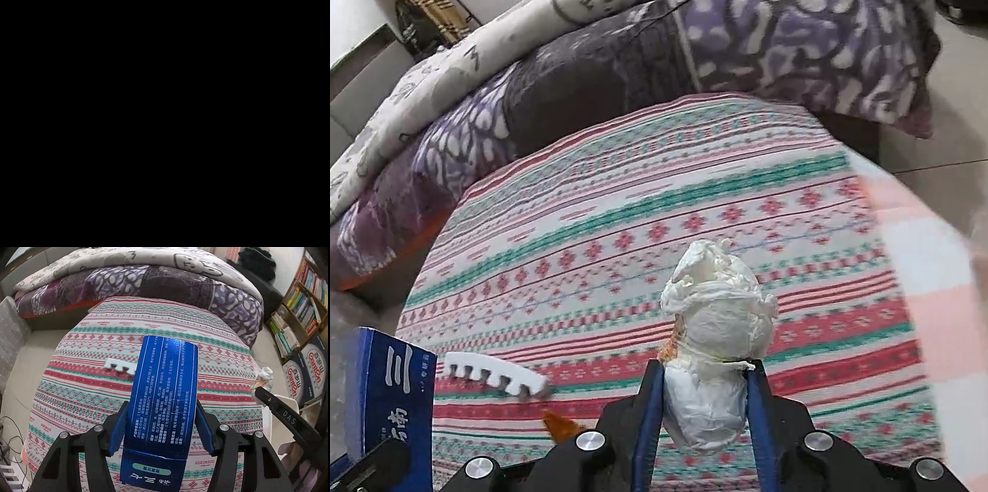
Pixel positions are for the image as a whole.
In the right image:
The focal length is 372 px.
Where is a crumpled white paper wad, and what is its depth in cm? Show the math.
Position in the image: (717, 345)
Edges: (666, 344), (767, 348)
Apparent span = √((767 − 666)² + (348 − 344)²) = 101 px
Actual span ≈ 3.3 cm
Depth = focal length × actual span / apparent span = 372 × 3.3 / 101 = 12.2 cm
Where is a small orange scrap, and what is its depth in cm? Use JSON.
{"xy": [561, 422], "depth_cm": 22.0}
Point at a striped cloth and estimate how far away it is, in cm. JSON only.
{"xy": [599, 249], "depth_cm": 29.4}
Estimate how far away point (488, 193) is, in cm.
44.2
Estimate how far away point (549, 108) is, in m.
0.42
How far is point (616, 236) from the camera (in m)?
0.29
